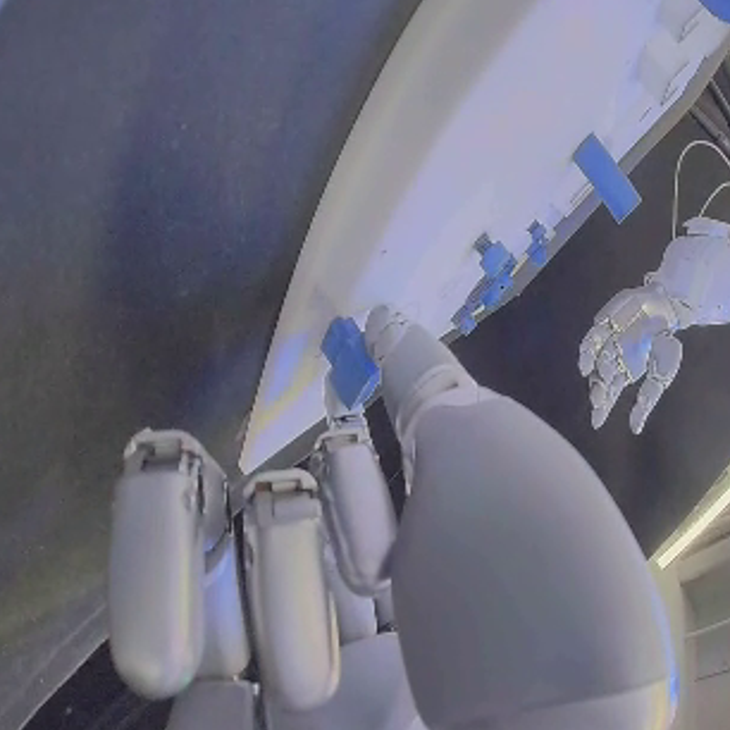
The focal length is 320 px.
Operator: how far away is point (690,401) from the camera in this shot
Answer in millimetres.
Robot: It's 788 millimetres away.
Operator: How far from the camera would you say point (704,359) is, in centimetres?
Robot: I'd say 74 centimetres.
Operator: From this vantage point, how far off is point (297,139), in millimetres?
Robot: I'd estimate 63 millimetres.
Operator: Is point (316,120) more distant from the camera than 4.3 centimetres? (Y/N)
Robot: Y.
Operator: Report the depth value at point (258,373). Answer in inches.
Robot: I'd say 5 inches.
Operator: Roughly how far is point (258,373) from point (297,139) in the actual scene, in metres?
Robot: Just about 0.08 metres.
